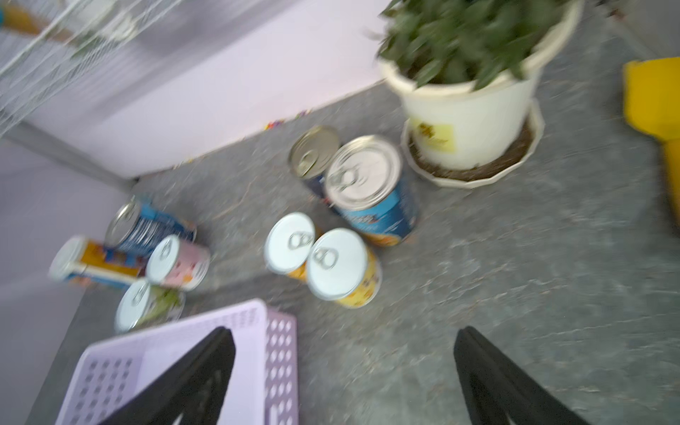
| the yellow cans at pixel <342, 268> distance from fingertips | 0.17 metres |
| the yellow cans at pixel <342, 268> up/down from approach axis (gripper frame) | down by 0.09 metres |
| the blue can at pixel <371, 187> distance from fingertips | 0.16 metres |
